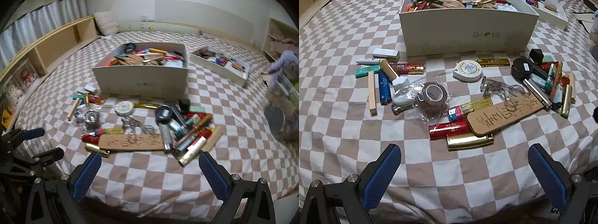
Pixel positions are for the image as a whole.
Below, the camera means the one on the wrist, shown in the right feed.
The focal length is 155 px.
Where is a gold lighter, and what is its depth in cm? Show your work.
Pixel: (469, 141)
Edges: (447, 144), (493, 137)
Size in the image = sqrt((493 - 447)^2 + (144 - 137)^2) = 47 px
True size ≈ 7.1 cm
Depth = focal length * true size / size in the image = 155 * 7.1 / 47 = 23.4 cm
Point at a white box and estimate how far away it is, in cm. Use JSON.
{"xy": [468, 33], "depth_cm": 31.3}
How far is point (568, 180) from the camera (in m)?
0.06
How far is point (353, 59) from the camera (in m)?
0.31
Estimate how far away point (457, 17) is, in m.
0.28
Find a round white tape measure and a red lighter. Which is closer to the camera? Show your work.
Round white tape measure: at (468, 71), depth ≈ 30.2 cm
Red lighter: at (449, 129), depth ≈ 23.6 cm
Depths: 23.6 < 30.2
Answer: red lighter
